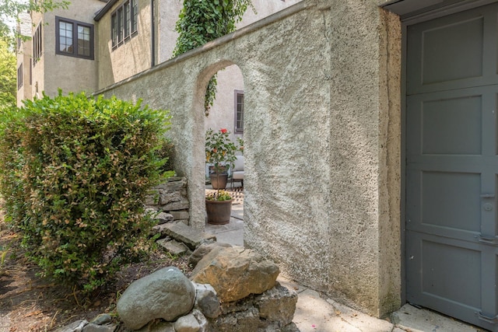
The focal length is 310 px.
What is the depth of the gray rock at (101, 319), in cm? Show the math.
Edges: (90, 322), (111, 316)
Real span ≈ 12.8 cm
Span in pixels = √((111 - 90)² + (322 - 316)²) = 22 px
Depth = focal length · real span / span in pixels = 310 · 12.8 / 22 = 180.4 cm
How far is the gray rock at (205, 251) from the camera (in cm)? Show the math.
Edges: (189, 264), (227, 243)
Real span ≈ 37.2 cm
Span in pixels = √((227 - 189)² + (264 - 243)²) = 43 px
Depth = focal length · real span / span in pixels = 310 · 37.2 / 43 = 268.2 cm
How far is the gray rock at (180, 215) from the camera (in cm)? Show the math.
Edges: (169, 213), (188, 212)
Real span ≈ 31.1 cm
Span in pixels = √((188 - 169)² + (213 - 212)²) = 19 px
Depth = focal length · real span / span in pixels = 310 · 31.1 / 19 = 507.4 cm
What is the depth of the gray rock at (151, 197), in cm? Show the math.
Edges: (152, 188), (152, 205)
Real span ≈ 13.1 cm
Span in pixels = 205 - 188 = 17 px
Depth = focal length · real span / span in pixels = 310 · 13.1 / 17 = 238.9 cm
